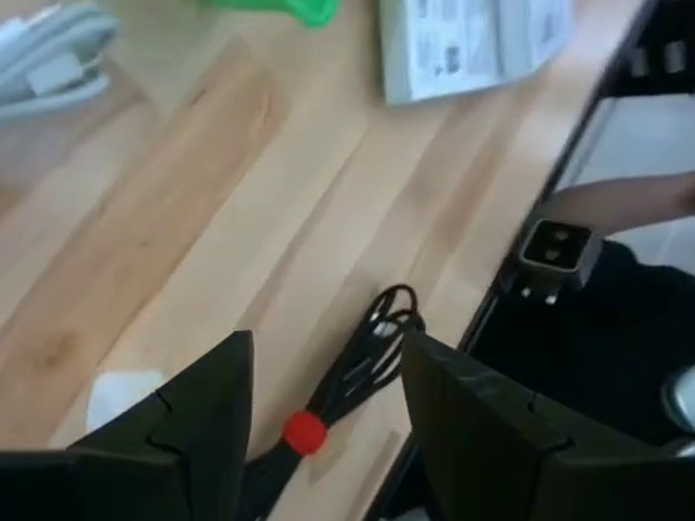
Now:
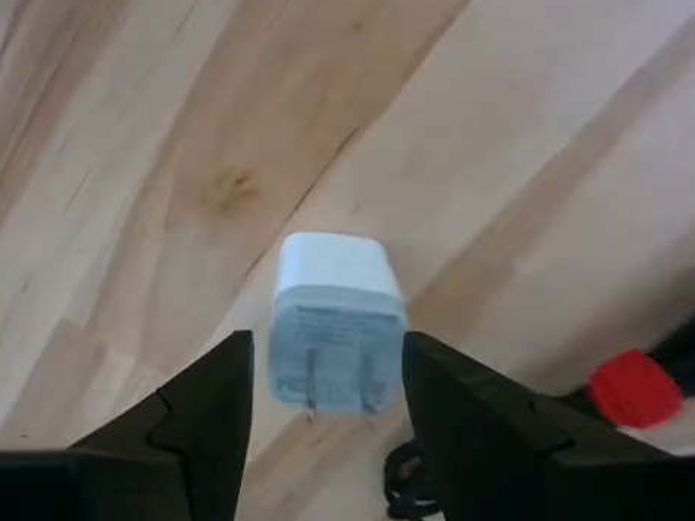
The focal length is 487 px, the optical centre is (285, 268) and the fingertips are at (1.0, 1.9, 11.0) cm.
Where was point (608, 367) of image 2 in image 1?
[292, 422]
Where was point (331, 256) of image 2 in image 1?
[128, 386]
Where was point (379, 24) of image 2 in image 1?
[157, 241]
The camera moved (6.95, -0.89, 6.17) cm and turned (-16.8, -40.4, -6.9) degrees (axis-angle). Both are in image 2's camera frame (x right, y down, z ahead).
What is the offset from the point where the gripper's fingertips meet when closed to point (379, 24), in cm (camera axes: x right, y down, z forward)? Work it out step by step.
Match in image 1: (157, 241)
Lens distortion: small
Without the rotation = (157, 241) rotated by (16.8, 40.4, 6.9) degrees = (540, 82)
Parallax in x = 540 − 379 = 161 px
Pixels from centre = 540 − 285 = 255 px
Depth = (focal length × move right − pixels from centre × move ahead) ÷ parallax = (487 × 6.95 − 255 × 6.17) ÷ 161 = (3384.65 − 1573.35) ÷ 161 = 1811.3 ÷ 161 = 11.3 cm
Right of the camera = (x − centre x) × depth ÷ focal length = (379 − 285) × 11.3 ÷ 487 = 2.2 cm
Down from the camera = (y − centre y) × depth ÷ focal length = (24 − 268) × 11.3 ÷ 487 = -5.7 cm
From the fingertips = (right, down, depth) − fingertips = (2.2, -5.7, 11.3) − (1.0, 1.9, 11.0) = (1.2, -7.6, 0.3) cm
Would closing now pinch that exact spot? no
